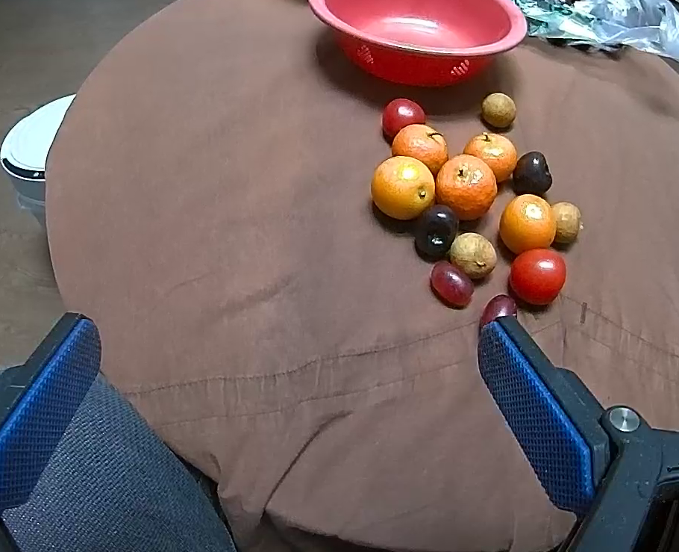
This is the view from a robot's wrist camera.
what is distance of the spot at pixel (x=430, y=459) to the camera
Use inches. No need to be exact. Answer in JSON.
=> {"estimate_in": 8}
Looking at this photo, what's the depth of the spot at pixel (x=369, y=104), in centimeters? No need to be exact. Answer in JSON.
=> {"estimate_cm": 35}
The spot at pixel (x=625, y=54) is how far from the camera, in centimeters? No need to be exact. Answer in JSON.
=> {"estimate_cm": 44}
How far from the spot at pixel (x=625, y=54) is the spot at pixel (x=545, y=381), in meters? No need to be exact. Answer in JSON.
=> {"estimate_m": 0.55}
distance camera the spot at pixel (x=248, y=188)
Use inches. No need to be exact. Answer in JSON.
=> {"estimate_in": 12}
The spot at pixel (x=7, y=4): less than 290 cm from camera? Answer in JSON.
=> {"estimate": true}
